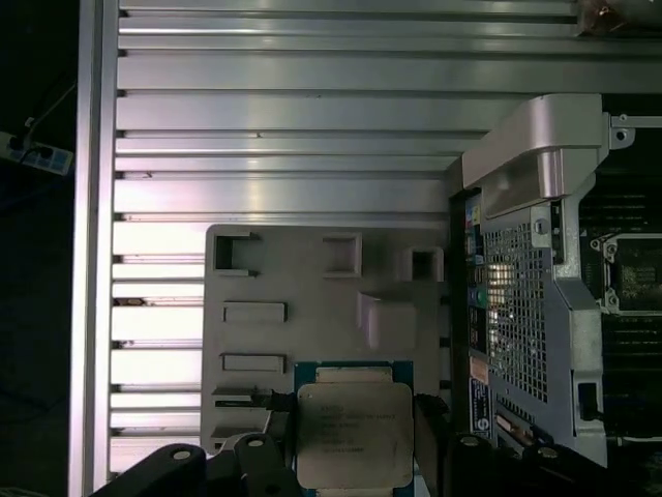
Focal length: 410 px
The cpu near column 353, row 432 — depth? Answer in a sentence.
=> The cpu near column 353, row 432 is at a depth of 15.0 cm.
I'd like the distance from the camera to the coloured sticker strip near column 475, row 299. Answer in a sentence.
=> Along the camera's viewing axis, the coloured sticker strip near column 475, row 299 is 35.5 cm out.
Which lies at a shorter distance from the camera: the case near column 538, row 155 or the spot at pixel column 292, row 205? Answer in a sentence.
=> In the depth comparison of the case near column 538, row 155 and the spot at pixel column 292, row 205, the closer one is the case near column 538, row 155.
